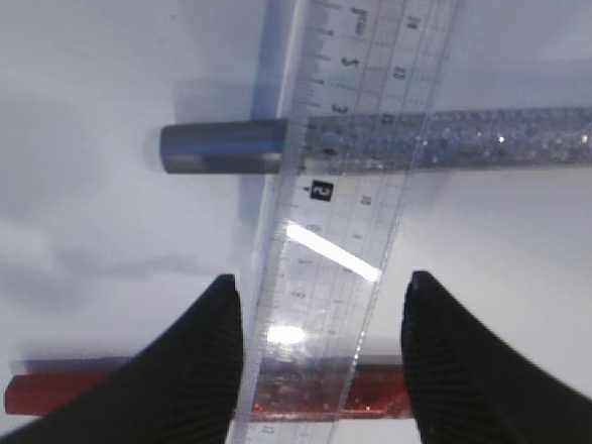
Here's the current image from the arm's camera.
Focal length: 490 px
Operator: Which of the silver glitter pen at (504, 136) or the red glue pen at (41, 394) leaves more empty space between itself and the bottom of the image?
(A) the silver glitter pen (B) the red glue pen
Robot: (A)
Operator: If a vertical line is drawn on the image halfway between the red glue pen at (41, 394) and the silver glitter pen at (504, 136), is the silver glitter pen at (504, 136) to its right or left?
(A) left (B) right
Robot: (B)
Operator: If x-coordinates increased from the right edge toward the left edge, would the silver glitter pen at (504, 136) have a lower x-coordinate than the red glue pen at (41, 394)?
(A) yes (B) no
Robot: (A)
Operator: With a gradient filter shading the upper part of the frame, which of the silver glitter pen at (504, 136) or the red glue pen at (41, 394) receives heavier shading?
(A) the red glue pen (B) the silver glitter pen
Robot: (B)
